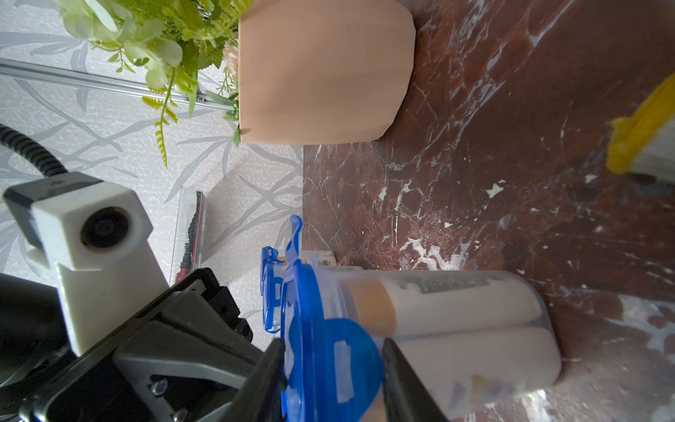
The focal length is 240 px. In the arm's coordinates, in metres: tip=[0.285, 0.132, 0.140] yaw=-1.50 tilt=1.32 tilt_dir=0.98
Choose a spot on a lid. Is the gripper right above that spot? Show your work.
Lid: pixel (331, 358)
Spot straight below the gripper: (457, 333)
Gap right in the image ≈ 0.014 m (measured parallel to the ground, though from here the point appears left of the landing spot)
Gap up in the image ≈ 0.002 m
Image right, in the arm's axes = (cos(yaw), sin(yaw)) = (cos(-1.50), sin(-1.50)) = (0.071, -0.997)
Image up, in the arm's axes = (-sin(yaw), cos(yaw)) = (0.997, 0.071)
Move = gap right × image right + gap up × image up = 0.014 × (0.071, -0.997) + 0.002 × (0.997, 0.071) = (0.003, -0.014) m
Goal = tip + move = (0.285, 0.132) + (0.003, -0.014) = (0.288, 0.118) m
Distance to move = √(0.003² + (-0.014)²) = 0.014 m
Lined up (within 0.02 m)? 0.014 < 0.02, so yes
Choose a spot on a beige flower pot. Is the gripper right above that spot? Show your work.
Beige flower pot: pixel (327, 53)
Spot straight below the gripper: (457, 333)
Gap right in the image ≈ -0.091 m
Gap up in the image ≈ 0.210 m
Image right, in the arm's axes = (cos(yaw), sin(yaw)) = (cos(-1.50), sin(-1.50)) = (0.071, -0.997)
Image up, in the arm's axes = (-sin(yaw), cos(yaw)) = (0.997, 0.071)
Move = gap right × image right + gap up × image up = -0.091 × (0.071, -0.997) + 0.210 × (0.997, 0.071) = (0.203, 0.106) m
Goal = tip + move = (0.285, 0.132) + (0.203, 0.106) = (0.488, 0.238) m
Distance to move = √(0.203² + 0.106²) = 0.229 m
Lined up (within 0.02 m)? 0.229 ≥ 0.02, so no
